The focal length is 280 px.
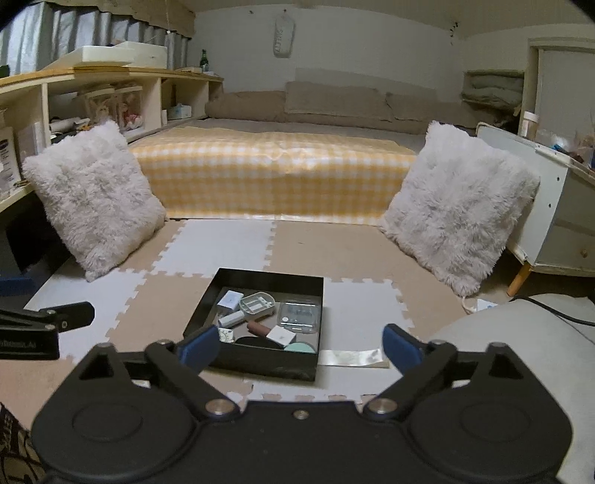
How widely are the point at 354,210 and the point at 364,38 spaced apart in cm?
172.7

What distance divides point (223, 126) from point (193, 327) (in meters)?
1.408

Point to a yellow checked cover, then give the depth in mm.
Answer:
(275,175), 729 mm

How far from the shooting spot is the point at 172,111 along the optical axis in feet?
4.427

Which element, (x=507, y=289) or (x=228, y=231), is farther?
(x=228, y=231)

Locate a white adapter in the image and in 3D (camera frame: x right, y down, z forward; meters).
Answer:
(230, 300), at (-0.134, 0.077, 0.487)

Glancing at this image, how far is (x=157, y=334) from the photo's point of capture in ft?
1.419

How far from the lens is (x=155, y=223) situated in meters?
0.714

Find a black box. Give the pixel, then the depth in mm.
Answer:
(260, 365), 368 mm

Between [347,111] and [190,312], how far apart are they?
1642mm

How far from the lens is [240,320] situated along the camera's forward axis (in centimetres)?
46.6

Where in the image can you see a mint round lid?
(299, 348)

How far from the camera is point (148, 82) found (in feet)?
2.897

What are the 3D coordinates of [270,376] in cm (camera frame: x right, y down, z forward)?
(-4.9, 17.5, 38.2)

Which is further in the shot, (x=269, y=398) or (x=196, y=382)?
(x=269, y=398)

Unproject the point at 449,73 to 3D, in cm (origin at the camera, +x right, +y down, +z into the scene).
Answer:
(120.0, -151.3, 166.5)

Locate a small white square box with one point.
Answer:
[282,337]

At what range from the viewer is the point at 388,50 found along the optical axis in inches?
63.85

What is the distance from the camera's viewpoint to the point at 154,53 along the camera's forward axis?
0.801m

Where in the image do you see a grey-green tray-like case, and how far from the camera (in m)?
[257, 303], 0.499 m

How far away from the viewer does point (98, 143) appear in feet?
1.732

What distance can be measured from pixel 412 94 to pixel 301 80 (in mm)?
898

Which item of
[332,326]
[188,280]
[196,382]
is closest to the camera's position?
[196,382]
